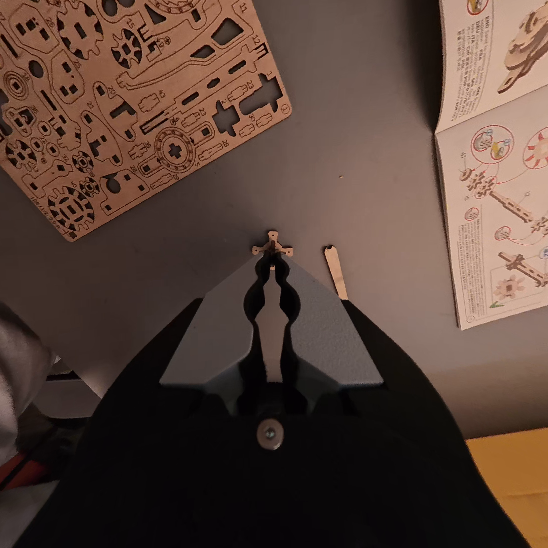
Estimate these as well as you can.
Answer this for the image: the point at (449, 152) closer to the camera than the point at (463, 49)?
No
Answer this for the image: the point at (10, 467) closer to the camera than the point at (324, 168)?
No
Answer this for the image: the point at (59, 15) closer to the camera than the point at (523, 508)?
Yes
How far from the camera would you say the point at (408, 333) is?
19.7 cm
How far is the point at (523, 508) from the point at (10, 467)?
209.5 cm
